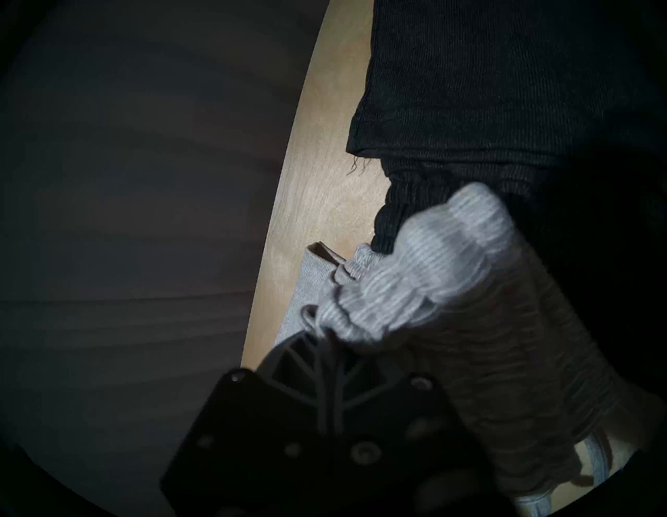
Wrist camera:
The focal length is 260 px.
How big is the depth gap between the point at [184, 364] and the point at [248, 378]? Round it.
=> My estimate is 31in.
How far into the scene is the point at [460, 63], counting from the camera? Round it.
=> 4in, roughly.
is the point at [189, 359] further away than 20in from cam
=> yes
The point at [222, 261] and the point at [434, 196]: which is further from the camera?
=> The point at [222, 261], I'd say.
What depth does the camera see the point at [123, 213] at? Round it.
=> The point at [123, 213] sits about 23in away.
